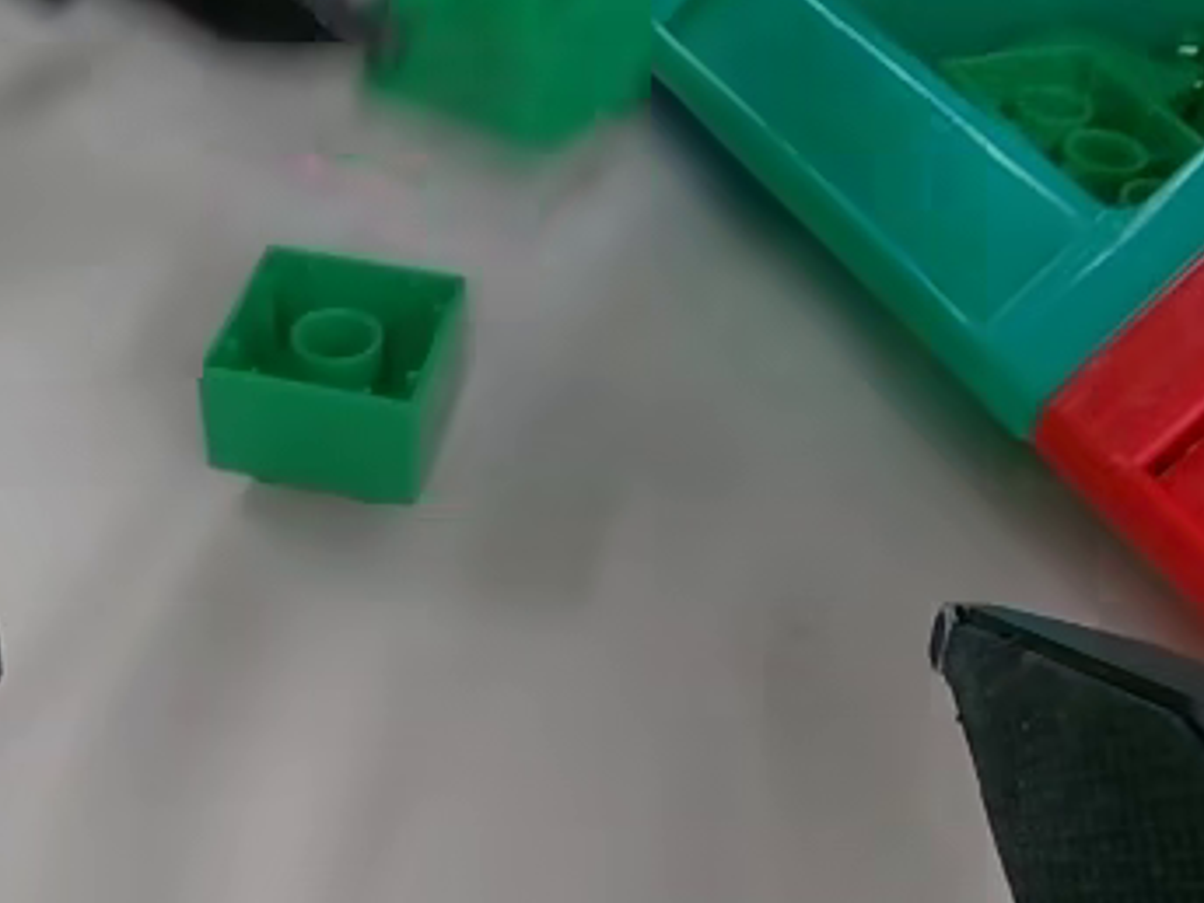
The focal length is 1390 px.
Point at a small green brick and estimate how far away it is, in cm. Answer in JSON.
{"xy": [337, 362], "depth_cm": 20.1}
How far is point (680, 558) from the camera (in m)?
0.21
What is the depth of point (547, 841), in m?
0.18
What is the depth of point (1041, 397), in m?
0.18
